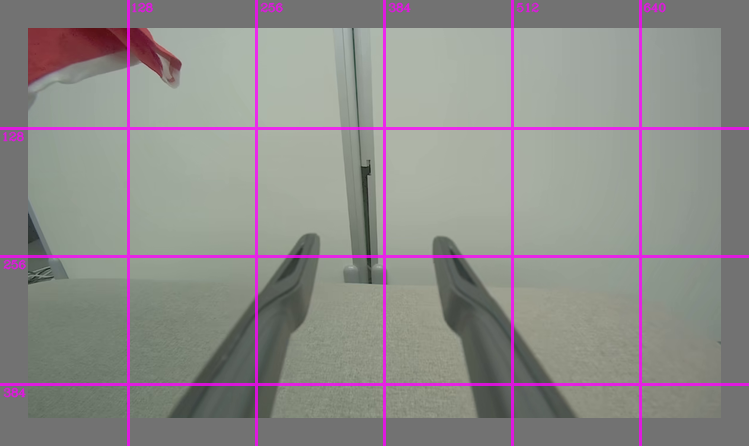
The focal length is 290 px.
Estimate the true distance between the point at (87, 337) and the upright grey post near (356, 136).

Roughly 52.4 centimeters in a straight line.

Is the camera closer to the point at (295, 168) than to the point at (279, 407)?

no

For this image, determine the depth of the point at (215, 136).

Close to 65.0 centimeters.

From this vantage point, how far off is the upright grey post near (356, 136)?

The depth is 61.5 centimeters.

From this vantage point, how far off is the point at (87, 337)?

About 32.4 centimeters from the camera.

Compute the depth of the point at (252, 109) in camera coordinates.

Approximately 61.7 centimeters.

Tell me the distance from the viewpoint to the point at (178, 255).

78.6 centimeters from the camera.

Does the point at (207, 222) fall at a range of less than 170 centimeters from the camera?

yes

